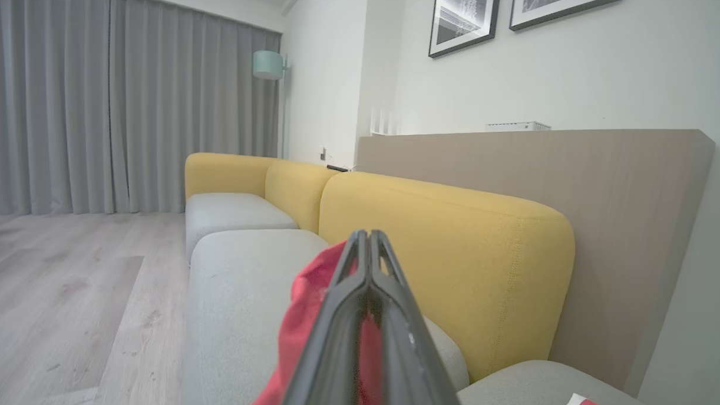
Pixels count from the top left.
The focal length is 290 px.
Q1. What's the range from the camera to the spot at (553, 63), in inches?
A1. The spot at (553, 63) sits about 43.6 inches away.

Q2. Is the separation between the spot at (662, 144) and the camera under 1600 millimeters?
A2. yes

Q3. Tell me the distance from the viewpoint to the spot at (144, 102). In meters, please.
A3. I'd estimate 2.781 meters.

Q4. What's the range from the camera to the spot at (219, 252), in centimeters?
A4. About 105.9 centimeters.

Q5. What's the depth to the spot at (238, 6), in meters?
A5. It's about 3.045 meters away.

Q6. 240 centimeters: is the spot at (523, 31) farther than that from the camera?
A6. no

